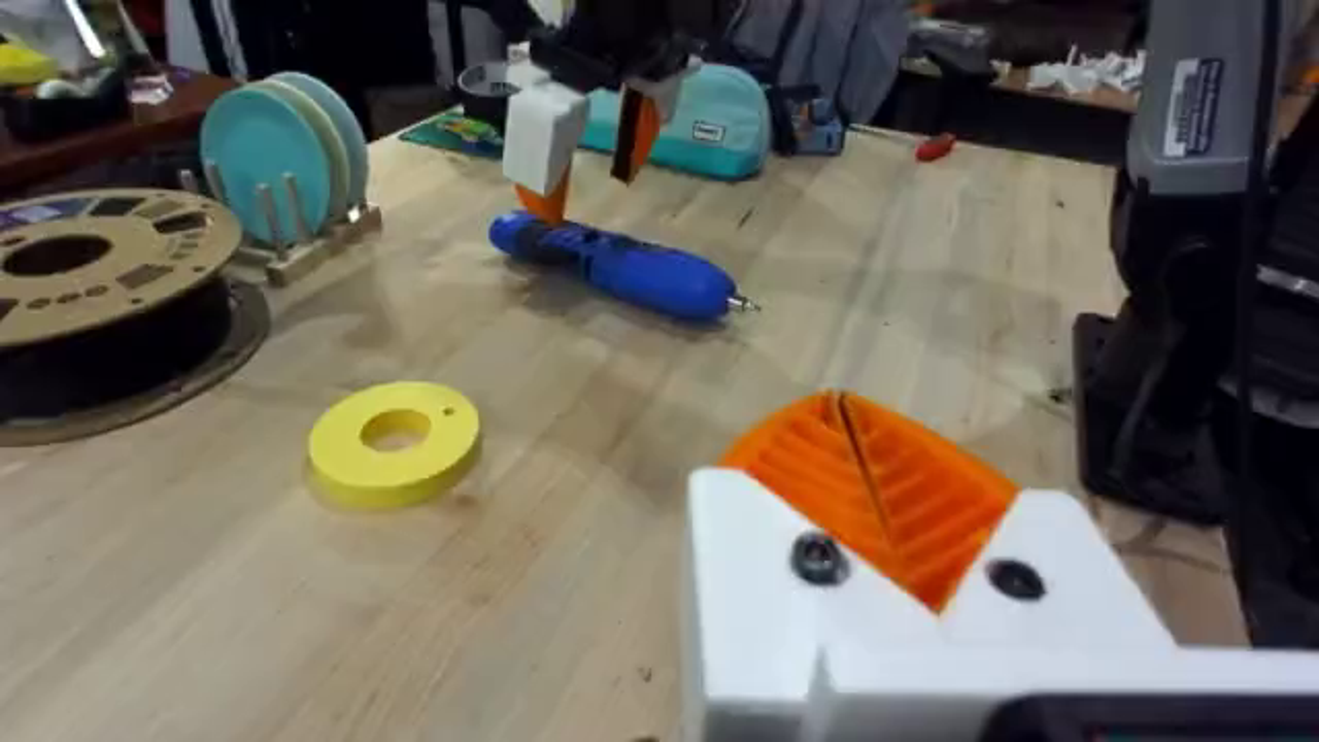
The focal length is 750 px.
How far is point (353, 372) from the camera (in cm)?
47.2
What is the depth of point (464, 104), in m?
0.795
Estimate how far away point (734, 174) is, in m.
0.748
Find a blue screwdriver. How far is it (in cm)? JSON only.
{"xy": [656, 277], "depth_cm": 51.8}
